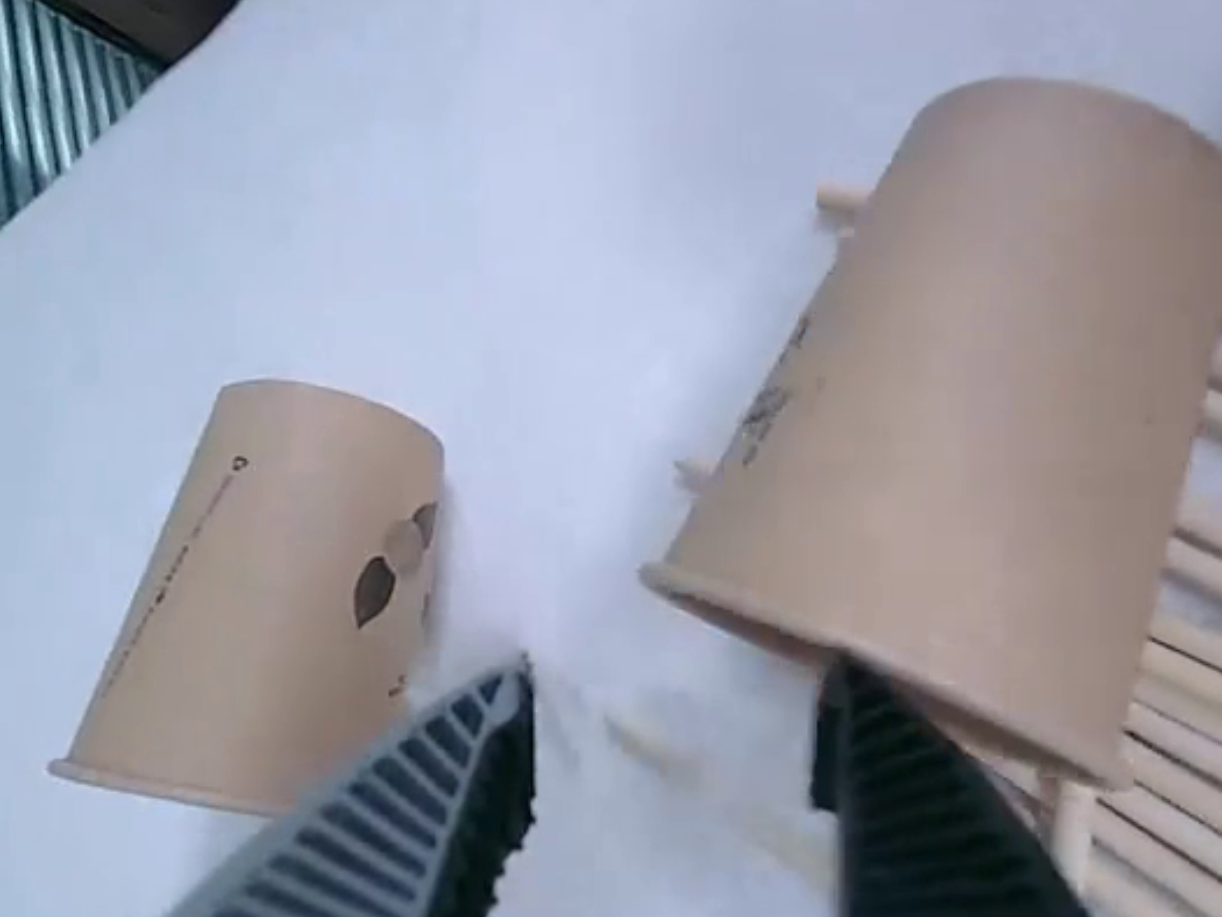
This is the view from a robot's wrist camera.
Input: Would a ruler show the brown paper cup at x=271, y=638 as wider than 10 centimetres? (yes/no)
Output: No
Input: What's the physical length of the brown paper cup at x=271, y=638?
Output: Approx. 85 millimetres
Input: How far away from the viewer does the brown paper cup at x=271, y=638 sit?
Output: Approx. 200 millimetres
